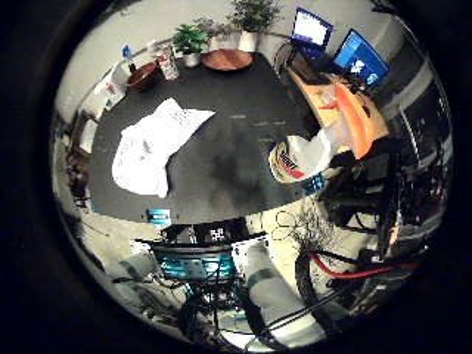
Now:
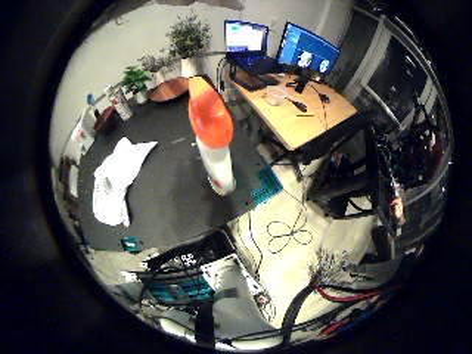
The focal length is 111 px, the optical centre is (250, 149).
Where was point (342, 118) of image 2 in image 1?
[376, 136]
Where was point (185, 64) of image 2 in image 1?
[246, 37]
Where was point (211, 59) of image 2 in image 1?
[269, 39]
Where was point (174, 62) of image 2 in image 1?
[233, 32]
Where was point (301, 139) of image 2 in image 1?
[345, 146]
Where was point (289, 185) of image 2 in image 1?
hidden
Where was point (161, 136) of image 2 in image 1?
[216, 107]
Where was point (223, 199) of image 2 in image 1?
[278, 185]
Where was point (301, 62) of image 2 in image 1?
[354, 69]
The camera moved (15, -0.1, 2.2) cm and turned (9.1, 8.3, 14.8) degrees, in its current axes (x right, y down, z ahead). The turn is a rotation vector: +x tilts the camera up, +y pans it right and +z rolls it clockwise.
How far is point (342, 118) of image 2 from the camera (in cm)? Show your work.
Same point in image 1: (376, 136)
Lens distortion: too large to triangulate
Estimated depth ≈ 70.0 cm
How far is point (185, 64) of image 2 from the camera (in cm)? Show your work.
Same point in image 1: (246, 37)
Lens distortion: too large to triangulate
Estimated depth ≈ 49.2 cm
